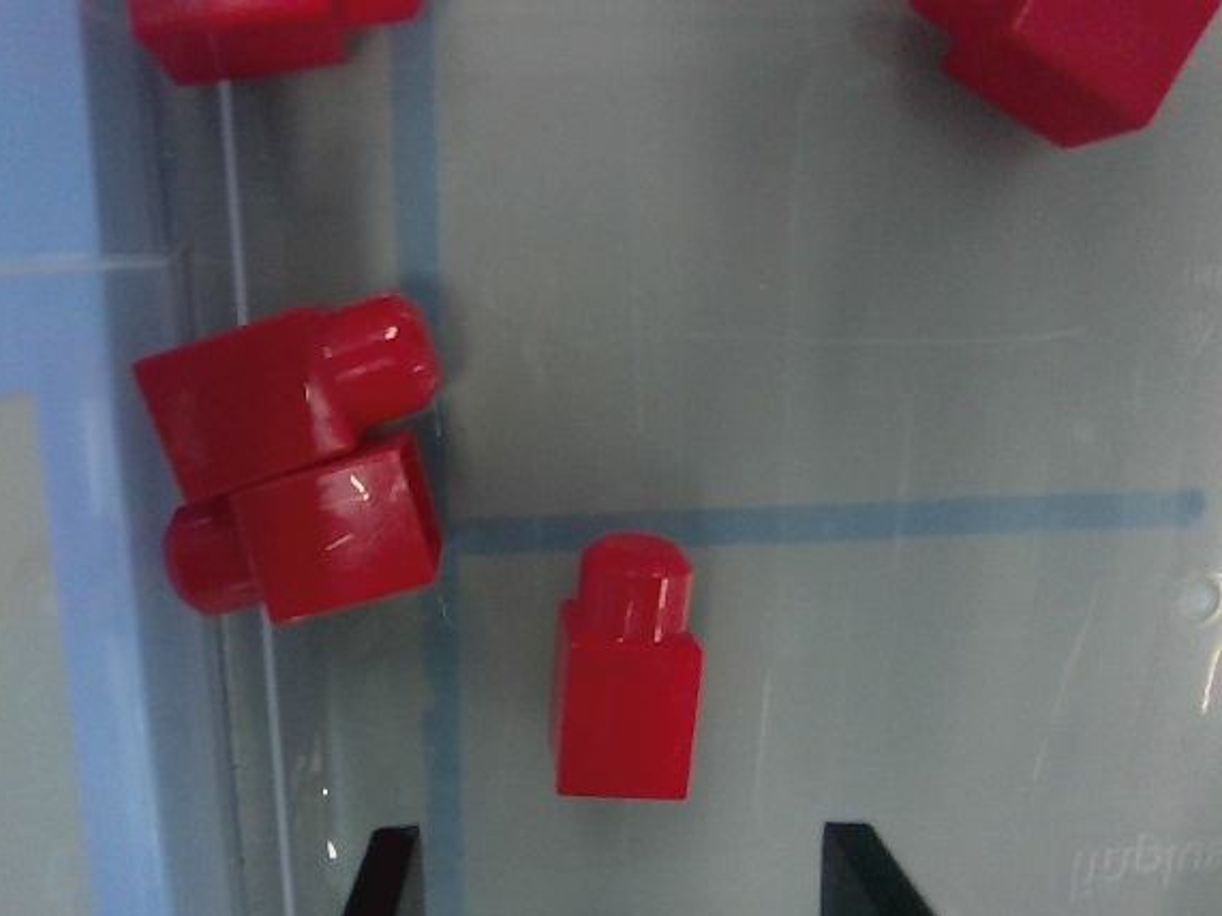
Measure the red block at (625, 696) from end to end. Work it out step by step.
Real span ≈ 6.0 cm
Edges: (615, 796), (642, 536)
Span in the image = √((642 - 615)² + (796 - 536)²) = 261 px
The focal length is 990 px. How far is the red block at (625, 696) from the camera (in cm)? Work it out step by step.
Distance = focal length · real span / span in the image = 990 · 6.0 / 261 = 22.8 cm
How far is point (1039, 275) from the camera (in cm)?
24.7
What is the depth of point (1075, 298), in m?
0.249
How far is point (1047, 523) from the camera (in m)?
0.262
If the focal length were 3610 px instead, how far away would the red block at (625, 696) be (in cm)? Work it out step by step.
Distance = focal length · real span / span in the image = 3610 · 6.0 / 261 = 83.0 cm
